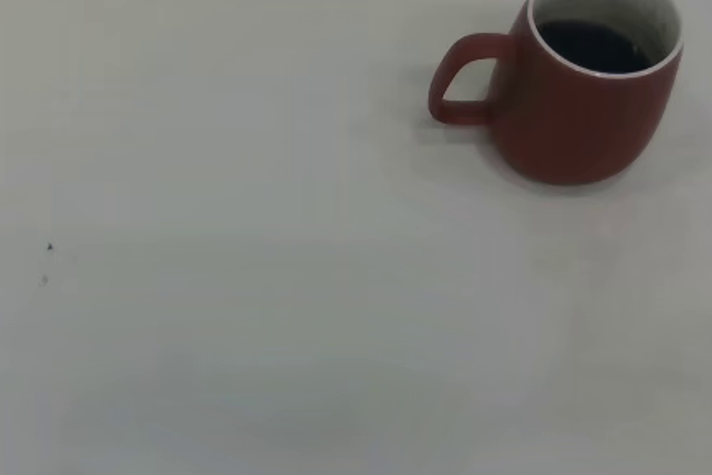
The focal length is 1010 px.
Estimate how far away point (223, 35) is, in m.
0.639
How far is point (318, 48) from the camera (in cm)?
63.2
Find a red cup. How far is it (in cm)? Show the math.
Pixel: (582, 94)
Edge pixels: (512, 29), (658, 124)
Size in pixels = √((658 - 512)² + (124 - 29)²) = 174 px
Actual size ≈ 9.4 cm
Depth = focal length · actual size / size in pixels = 1010 · 9.4 / 174 = 54.6 cm
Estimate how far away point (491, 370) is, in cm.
52.8
